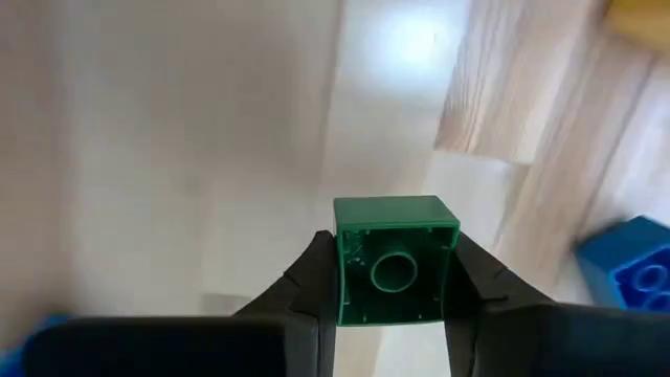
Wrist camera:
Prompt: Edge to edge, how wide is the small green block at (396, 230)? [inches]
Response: 1 inch.

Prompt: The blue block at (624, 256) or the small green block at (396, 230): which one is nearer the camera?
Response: The small green block.

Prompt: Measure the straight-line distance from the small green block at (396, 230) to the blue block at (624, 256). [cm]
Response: 12 centimeters.

